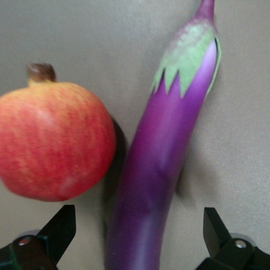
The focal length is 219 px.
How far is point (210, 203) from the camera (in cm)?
16.6
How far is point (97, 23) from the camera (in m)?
0.167
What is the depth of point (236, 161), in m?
0.162
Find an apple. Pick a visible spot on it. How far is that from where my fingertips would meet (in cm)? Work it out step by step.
Where the fingertips would meet: pixel (139, 219), depth ≈ 16.4 cm
Apple: pixel (48, 141), depth ≈ 10.8 cm
Forward = object depth − fingertip depth = 10.8 − 16.4 = -5.6 cm
Right of the fingertips ≈ -4.2 cm
Down from the fingertips ≈ -6.0 cm
Distance = √(forward² + right² + down²) = √((-5.6)² + (-4.2)² + (-6.0)²) = 9.2 cm
